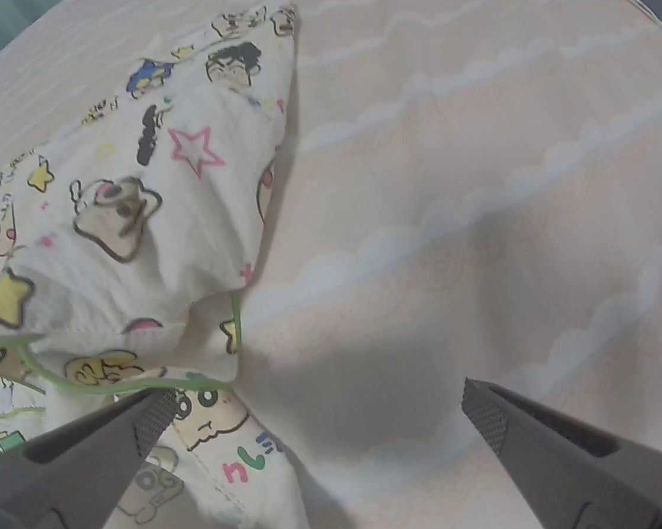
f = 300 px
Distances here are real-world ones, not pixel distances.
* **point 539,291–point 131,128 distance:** 25.7 centimetres
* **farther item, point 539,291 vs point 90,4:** Point 90,4
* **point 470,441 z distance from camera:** 10.2 centimetres
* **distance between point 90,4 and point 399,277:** 85.1 centimetres
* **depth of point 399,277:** 12.6 centimetres
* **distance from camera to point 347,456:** 10.4 centimetres
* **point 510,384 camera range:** 10.7 centimetres
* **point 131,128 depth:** 17.3 centimetres
